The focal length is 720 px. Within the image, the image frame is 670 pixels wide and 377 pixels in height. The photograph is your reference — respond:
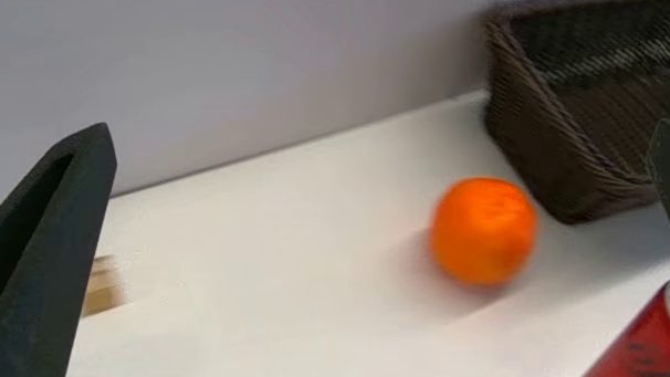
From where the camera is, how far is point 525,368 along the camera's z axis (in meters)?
0.49

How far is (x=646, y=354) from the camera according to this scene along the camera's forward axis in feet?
1.26

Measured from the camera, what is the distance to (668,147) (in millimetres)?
117

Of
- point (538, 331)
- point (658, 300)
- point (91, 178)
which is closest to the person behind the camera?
point (91, 178)

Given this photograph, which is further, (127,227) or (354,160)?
(354,160)

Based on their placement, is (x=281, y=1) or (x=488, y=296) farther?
(x=488, y=296)

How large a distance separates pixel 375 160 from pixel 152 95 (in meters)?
0.20

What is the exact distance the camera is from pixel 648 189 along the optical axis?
1.576 feet

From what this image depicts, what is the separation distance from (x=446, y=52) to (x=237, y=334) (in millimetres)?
289

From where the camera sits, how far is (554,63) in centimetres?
65.0

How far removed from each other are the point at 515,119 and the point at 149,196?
11.64 inches

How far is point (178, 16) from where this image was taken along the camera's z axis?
1.428 ft

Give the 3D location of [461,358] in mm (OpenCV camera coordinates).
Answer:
(87, 117, 493)

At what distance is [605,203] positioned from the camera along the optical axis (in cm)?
52.5

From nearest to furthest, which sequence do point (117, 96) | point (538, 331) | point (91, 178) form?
point (91, 178) → point (117, 96) → point (538, 331)

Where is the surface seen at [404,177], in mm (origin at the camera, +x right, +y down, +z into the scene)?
(57, -9, 592)

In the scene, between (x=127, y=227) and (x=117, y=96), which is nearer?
(x=117, y=96)

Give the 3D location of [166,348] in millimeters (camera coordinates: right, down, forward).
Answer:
(-110, 104, 466)

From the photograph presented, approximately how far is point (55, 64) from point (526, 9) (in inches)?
14.57

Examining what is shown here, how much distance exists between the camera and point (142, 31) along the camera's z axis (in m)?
0.43

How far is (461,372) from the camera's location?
1.597 ft

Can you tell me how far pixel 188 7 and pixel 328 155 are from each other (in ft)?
0.66

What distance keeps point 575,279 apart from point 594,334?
0.05 meters
